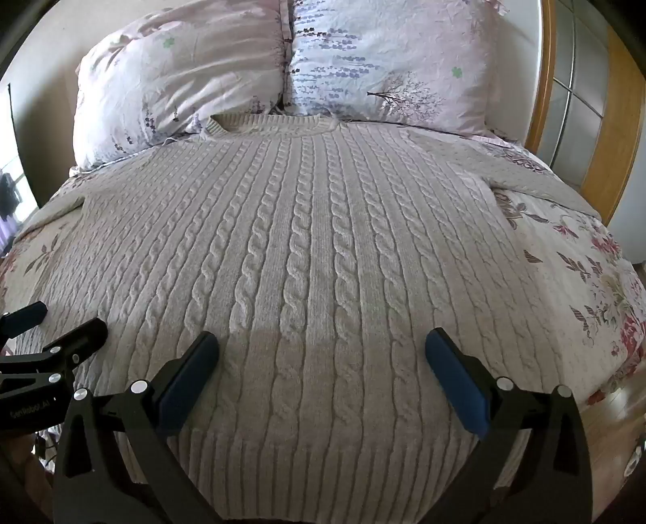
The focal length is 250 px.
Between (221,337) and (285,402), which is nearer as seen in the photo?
(285,402)

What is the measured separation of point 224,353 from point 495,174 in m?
0.385

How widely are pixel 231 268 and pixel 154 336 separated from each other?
6.8cm

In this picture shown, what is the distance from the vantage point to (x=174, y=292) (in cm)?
13.9

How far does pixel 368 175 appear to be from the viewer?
0.243 m

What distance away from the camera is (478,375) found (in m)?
0.072

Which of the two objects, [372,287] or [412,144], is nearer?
[372,287]

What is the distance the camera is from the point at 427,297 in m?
0.140

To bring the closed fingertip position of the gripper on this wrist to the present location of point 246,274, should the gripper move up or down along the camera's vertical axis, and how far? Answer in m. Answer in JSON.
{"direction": "up", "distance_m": 0.029}

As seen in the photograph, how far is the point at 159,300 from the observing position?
0.133 metres

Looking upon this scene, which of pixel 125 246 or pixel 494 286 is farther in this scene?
pixel 125 246

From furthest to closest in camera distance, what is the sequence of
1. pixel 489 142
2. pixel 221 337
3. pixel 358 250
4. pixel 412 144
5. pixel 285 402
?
1. pixel 489 142
2. pixel 412 144
3. pixel 358 250
4. pixel 221 337
5. pixel 285 402

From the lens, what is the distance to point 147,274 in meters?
0.147

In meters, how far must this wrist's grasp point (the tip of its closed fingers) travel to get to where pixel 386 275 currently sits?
0.053

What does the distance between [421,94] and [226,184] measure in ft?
1.186

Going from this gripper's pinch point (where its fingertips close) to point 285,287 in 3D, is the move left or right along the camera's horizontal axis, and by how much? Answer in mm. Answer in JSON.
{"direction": "left", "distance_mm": 23}

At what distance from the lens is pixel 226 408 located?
94 mm

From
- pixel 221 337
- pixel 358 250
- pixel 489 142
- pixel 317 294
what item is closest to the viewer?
pixel 221 337

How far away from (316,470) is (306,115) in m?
0.468

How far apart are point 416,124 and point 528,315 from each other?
0.406 m

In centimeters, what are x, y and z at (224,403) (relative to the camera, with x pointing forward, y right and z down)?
(9.6, -4.6, 6.6)

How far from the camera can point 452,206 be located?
0.687ft

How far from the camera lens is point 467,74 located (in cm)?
29.7

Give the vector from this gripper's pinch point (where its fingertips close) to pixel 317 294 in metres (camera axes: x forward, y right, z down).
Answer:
(0.013, -0.004, -0.018)

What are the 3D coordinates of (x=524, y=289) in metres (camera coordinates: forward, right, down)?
(0.142, 0.153, 0.020)

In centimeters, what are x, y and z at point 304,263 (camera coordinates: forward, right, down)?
(15.9, -1.1, 0.1)

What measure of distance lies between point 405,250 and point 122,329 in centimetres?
19.9
